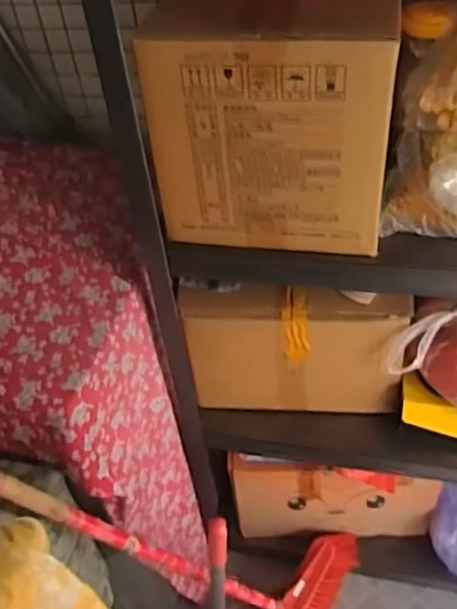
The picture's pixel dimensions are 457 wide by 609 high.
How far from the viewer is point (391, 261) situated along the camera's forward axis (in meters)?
0.774

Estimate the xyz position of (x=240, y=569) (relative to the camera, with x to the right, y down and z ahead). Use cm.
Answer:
(2.9, 61.1, 151.5)

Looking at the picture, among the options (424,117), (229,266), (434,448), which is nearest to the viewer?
(424,117)

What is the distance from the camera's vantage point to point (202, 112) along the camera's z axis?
64.0cm

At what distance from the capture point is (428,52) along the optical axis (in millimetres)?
752

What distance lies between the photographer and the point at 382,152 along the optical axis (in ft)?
2.091

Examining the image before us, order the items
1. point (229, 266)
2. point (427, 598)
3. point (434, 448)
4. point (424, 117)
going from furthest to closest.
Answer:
point (427, 598)
point (434, 448)
point (229, 266)
point (424, 117)

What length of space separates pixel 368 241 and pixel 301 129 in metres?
0.178

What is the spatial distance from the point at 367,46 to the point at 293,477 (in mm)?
878

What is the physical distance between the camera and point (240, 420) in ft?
3.626

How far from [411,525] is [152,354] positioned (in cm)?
75.0

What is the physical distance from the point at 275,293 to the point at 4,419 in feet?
1.427

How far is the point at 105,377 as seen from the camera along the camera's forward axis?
806 millimetres

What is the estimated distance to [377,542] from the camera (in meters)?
1.362

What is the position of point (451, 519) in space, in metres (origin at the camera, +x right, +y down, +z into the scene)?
(0.435, 0.408, 1.244)

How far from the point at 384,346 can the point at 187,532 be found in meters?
0.523

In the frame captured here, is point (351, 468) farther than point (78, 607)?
Yes

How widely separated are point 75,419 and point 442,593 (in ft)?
3.140

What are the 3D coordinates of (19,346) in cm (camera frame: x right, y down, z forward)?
(-27.1, 5.1, 78.9)

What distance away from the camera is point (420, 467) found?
1.094m

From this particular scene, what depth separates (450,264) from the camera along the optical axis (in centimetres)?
75.9

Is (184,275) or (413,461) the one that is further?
(413,461)
